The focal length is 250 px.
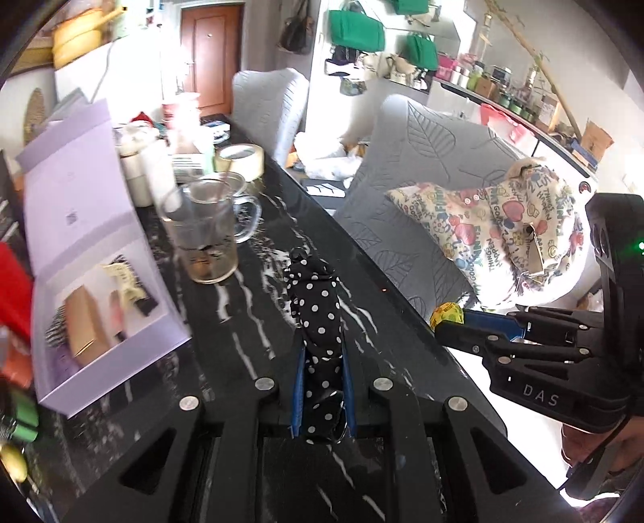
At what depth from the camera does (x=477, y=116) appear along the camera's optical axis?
3.089 feet

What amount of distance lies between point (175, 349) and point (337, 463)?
0.690 feet

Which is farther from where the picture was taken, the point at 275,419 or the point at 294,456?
the point at 294,456

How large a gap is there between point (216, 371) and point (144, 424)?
10.9 cm

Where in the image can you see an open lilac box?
(101, 258)

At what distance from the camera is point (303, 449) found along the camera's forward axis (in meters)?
0.190

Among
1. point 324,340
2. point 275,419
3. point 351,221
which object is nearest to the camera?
point 275,419

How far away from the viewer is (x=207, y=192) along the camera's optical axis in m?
0.265

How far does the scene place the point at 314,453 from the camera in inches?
7.42

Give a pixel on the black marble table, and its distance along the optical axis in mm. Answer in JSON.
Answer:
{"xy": [250, 322], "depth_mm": 272}

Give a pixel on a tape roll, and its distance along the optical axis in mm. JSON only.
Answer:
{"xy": [240, 161], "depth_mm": 422}

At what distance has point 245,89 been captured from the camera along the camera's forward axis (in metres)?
0.648

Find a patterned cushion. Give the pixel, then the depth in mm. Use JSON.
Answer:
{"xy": [503, 225], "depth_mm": 286}

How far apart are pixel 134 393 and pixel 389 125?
0.631 meters

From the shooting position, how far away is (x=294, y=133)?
574 millimetres

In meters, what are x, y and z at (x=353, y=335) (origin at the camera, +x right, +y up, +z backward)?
(0.038, -0.072, -0.276)

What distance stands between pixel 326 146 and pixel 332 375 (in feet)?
6.828

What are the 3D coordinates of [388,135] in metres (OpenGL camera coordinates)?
(0.147, 0.296, -0.463)

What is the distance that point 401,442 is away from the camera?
5.1cm

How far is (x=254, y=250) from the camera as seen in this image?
343 mm

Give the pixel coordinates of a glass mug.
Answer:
(205, 237)
